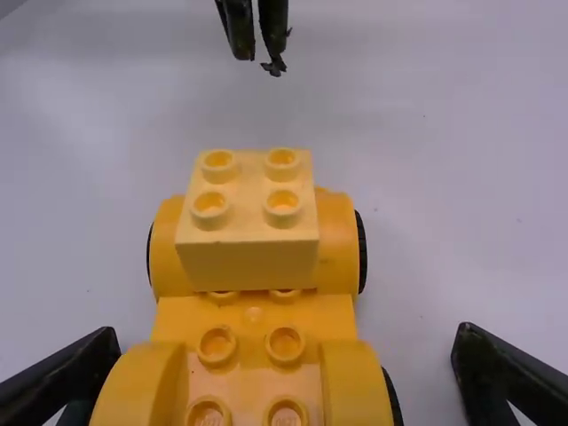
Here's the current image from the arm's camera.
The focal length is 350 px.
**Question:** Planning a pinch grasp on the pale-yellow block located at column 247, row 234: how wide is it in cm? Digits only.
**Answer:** 3.2

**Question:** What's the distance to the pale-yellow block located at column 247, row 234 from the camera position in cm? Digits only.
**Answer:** 8.0

